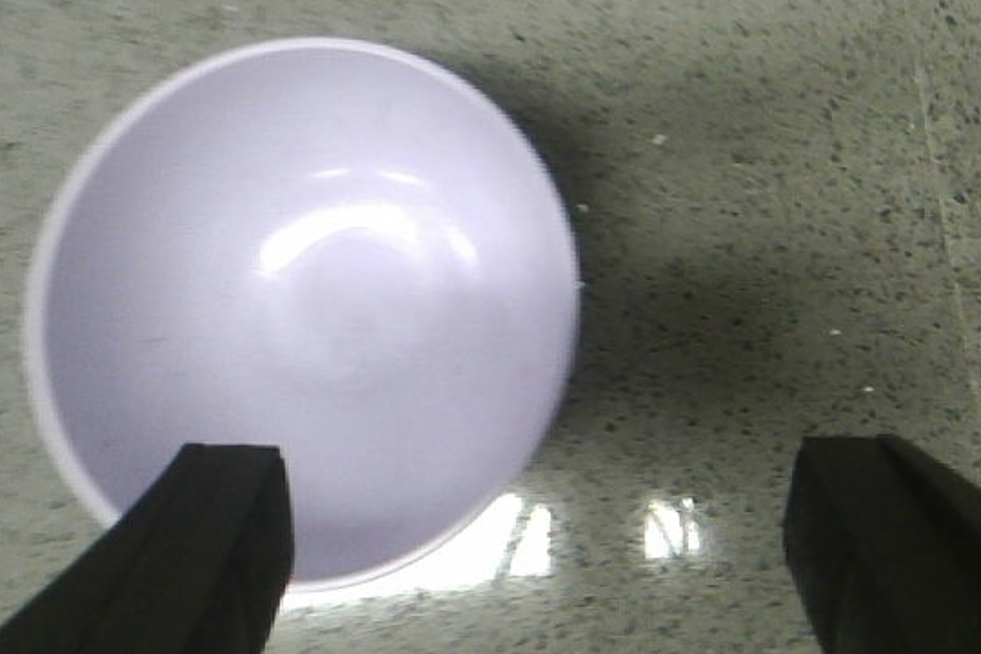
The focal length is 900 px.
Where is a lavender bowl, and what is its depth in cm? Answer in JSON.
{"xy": [307, 304], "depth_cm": 26.0}
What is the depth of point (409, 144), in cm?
24.7
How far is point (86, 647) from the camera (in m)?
0.071
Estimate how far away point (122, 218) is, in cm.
23.5
